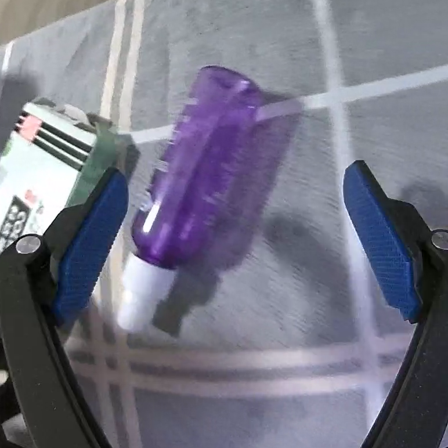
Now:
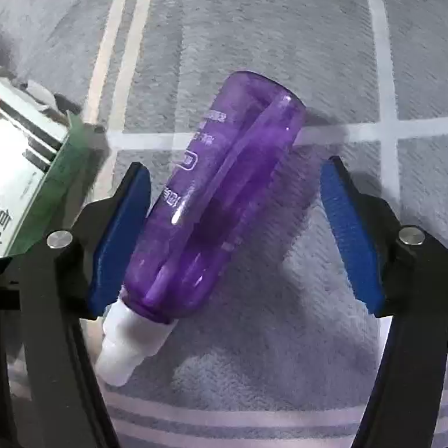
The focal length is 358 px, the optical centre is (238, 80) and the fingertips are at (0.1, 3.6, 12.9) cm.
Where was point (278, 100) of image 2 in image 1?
[238, 84]
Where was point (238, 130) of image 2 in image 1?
[208, 113]
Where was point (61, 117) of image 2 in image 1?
[90, 127]
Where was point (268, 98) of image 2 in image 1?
[229, 84]
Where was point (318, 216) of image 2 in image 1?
[283, 173]
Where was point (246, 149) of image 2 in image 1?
[216, 127]
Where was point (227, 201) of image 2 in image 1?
[205, 170]
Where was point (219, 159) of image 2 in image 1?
[195, 139]
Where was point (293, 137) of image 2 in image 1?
[253, 112]
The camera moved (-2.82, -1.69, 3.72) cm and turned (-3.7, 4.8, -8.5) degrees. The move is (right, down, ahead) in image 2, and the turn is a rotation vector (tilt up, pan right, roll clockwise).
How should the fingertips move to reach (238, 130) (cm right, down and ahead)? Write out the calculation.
In image 1: (208, 113)
Lens distortion: small
Corrected for the turn = (208, 113) rotated by (3.7, -4.8, 8.5) degrees = (175, 83)
Shift in x = 175 - 238 = -63 px
Pixels from centre = 175 - 238 = -63 px
Depth = (focal length × move right - pixels from centre × move ahead) / shift = (358 × (-2.82) - (-63) × 3.72) / (-63) = (-1009.56 - (-234.36)) / (-63) = -775.2 / (-63) = 12.3 cm
Right of the camera = (x - centre x) × depth / focal length = (238 - 238) × 12.3 / 358 = 0.0 cm
Down from the camera = (y - centre y) × depth / focal length = (130 - 80) × 12.3 / 358 = 1.7 cm
Offset = (right, down, depth) - fingertips = (0.0, 1.7, 12.3) - (0.1, 3.6, 12.9) = (-0.1, -1.9, -0.6) cm
Would the fingertips close on that exact spot? no
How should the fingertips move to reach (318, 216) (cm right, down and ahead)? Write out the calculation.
In image 1: (283, 173)
Lens distortion: noticeable, but triangulation still works here
Corrected for the turn = (283, 173) rotated by (3.7, -4.8, 8.5) degrees = (240, 152)
Shift in x = 240 - 318 = -78 px
Pixels from centre = 240 - 238 = 2 px
Depth = (focal length × move right - pixels from centre × move ahead) / shift = (358 × (-2.82) - 2 × 3.72) / (-78) = (-1009.56 - 7.44) / (-78) = -1017 / (-78) = 13.0 cm
Right of the camera ≈ 3.1 cm
Down from the camera ≈ 5.4 cm
Offset = (right, down, depth) - fingertips = (3.1, 5.4, 13.0) - (0.1, 3.6, 12.9) = (3.0, 1.8, 0.1) cm
Would the fingertips close on that exact spot? maybe
